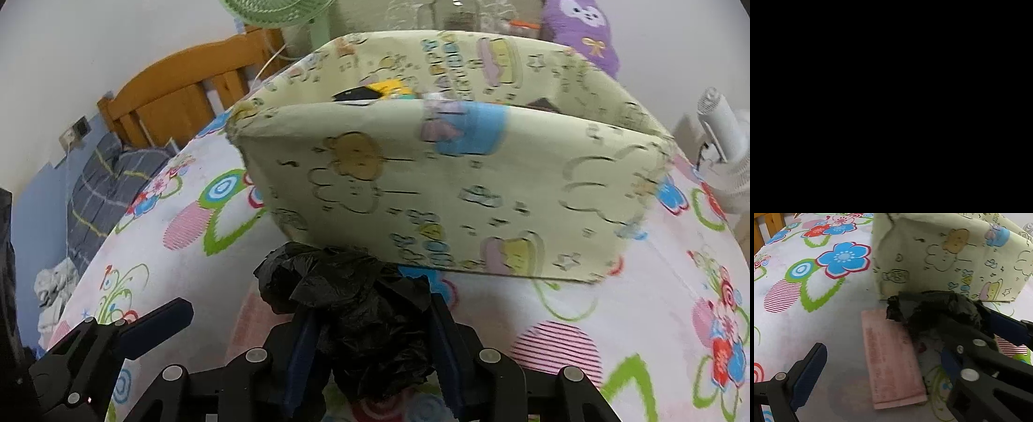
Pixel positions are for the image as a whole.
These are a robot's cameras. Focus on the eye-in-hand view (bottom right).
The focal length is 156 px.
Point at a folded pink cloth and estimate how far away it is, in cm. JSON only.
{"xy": [892, 368], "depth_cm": 11.3}
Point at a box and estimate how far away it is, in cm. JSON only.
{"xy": [945, 247], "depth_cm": 11.0}
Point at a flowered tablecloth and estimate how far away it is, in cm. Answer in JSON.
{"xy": [806, 277], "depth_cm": 18.9}
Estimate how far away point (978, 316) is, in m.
0.10
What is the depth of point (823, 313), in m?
0.15
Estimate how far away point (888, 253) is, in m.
0.11
